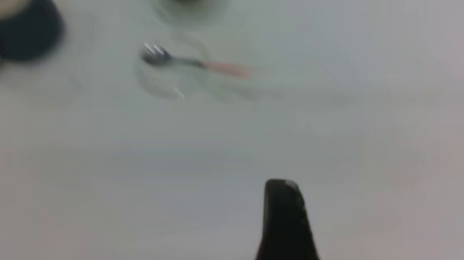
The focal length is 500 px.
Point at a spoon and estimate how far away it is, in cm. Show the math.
Location: (154, 55)
Edge pixels: (141, 52), (247, 77)
Apparent span = sqrt((247 - 141)^2 + (77 - 52)^2) = 109 px
True span: about 13.4 cm
Distance = focal length * true span / apparent span = 500 * 13.4 / 109 = 61.5 cm
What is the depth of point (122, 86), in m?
0.589
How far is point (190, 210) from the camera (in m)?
0.498
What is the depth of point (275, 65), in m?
0.575
